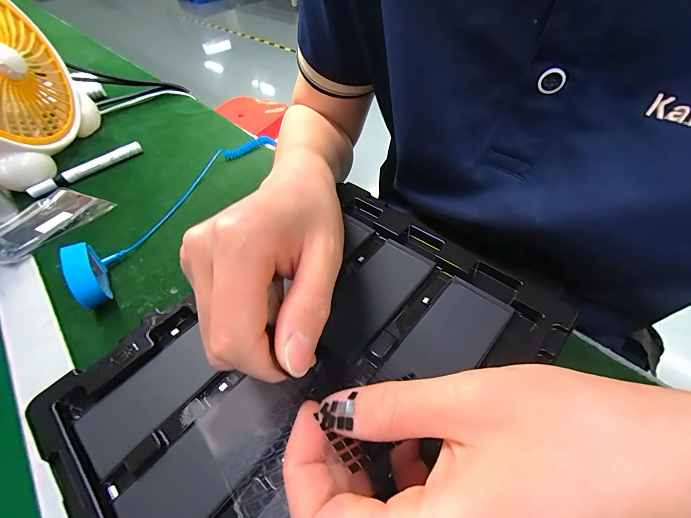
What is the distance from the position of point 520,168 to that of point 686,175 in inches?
2.79

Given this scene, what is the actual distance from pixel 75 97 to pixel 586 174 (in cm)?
65.1

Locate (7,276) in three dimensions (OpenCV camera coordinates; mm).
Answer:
(-334, 17, 322)

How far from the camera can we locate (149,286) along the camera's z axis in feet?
1.023

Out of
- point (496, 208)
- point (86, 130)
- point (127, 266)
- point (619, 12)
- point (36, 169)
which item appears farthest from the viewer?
point (86, 130)

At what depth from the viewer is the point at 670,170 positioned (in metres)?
0.149

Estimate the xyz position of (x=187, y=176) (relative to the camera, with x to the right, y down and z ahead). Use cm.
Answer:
(-20.8, -10.9, 43.0)

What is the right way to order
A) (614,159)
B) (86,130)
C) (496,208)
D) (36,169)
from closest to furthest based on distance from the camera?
(614,159) → (496,208) → (36,169) → (86,130)

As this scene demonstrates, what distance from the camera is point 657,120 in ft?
0.491

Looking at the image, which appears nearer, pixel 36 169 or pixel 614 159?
pixel 614 159

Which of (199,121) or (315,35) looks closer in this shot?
(315,35)

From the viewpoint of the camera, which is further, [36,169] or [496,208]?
[36,169]

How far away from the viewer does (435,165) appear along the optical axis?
22.4 cm

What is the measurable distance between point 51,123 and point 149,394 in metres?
0.520

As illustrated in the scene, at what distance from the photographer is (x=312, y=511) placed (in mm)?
101

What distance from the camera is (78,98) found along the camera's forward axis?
496mm

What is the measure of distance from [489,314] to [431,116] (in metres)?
0.134

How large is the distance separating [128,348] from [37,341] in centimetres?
14.2

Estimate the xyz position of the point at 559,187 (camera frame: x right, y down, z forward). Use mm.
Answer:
(118, -39, 179)

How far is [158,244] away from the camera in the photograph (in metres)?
0.353

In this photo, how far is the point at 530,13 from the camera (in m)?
0.154

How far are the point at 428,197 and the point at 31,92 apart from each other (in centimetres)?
54.6

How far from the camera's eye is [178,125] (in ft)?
1.691
